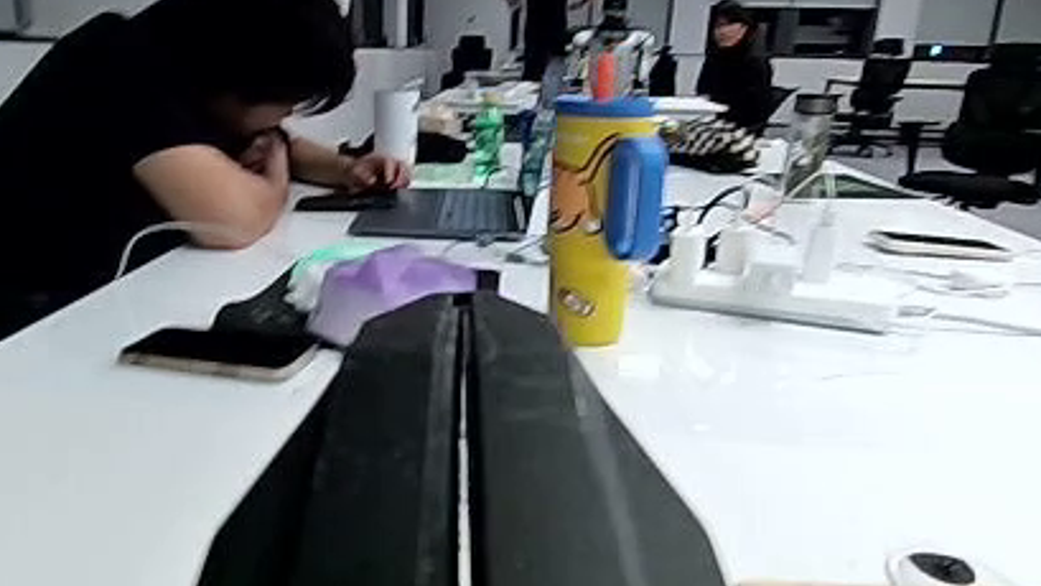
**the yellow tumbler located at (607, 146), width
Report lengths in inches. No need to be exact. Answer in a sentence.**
Side to side, the width of the yellow tumbler located at (607, 146) is about 4 in.

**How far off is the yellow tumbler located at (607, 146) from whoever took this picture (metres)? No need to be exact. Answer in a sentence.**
The yellow tumbler located at (607, 146) lies at roughly 0.62 m from the camera.

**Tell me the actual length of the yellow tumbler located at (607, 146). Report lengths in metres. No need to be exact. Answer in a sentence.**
Lengthwise, the yellow tumbler located at (607, 146) comes in at around 0.21 m.

